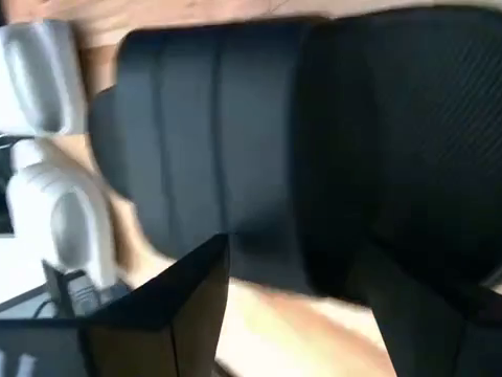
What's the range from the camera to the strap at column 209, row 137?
~10.2 cm
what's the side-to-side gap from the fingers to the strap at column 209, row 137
left: 2.7 cm
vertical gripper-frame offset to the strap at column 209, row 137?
up: 3.4 cm
